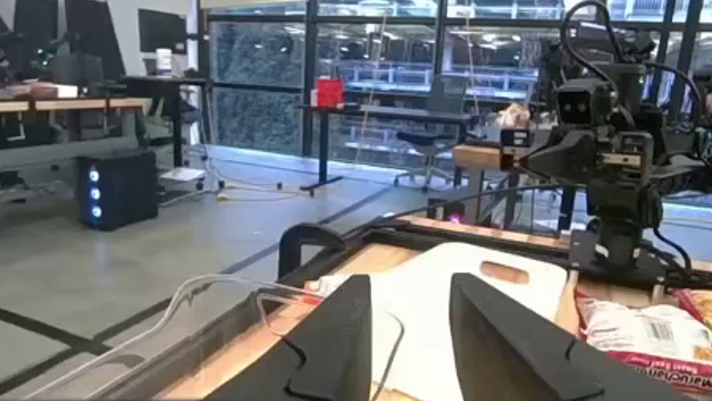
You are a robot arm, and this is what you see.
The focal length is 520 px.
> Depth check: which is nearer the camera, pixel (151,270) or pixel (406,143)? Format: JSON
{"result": "pixel (151,270)"}
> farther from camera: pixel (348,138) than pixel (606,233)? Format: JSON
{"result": true}
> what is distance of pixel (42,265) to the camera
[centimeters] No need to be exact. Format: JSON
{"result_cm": 263}
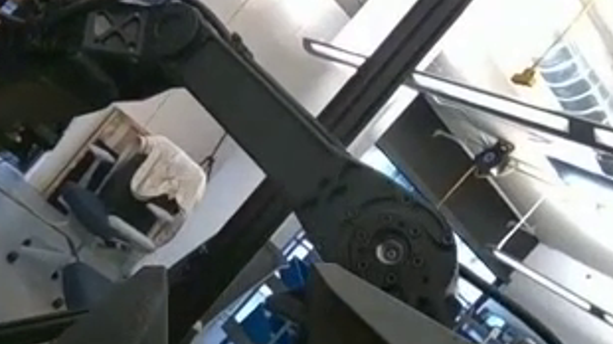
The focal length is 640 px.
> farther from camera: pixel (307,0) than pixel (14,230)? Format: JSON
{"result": true}
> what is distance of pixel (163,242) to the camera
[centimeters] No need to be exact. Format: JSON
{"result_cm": 352}
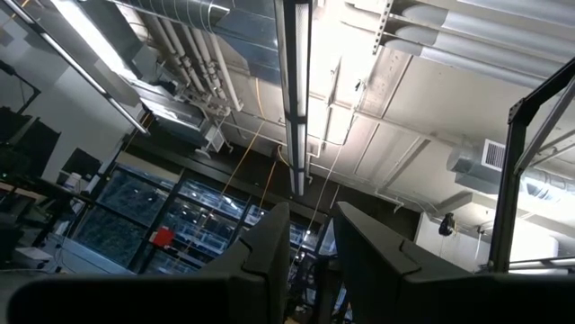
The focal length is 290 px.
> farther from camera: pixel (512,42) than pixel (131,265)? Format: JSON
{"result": false}
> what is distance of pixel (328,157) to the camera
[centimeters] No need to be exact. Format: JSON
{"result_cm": 363}
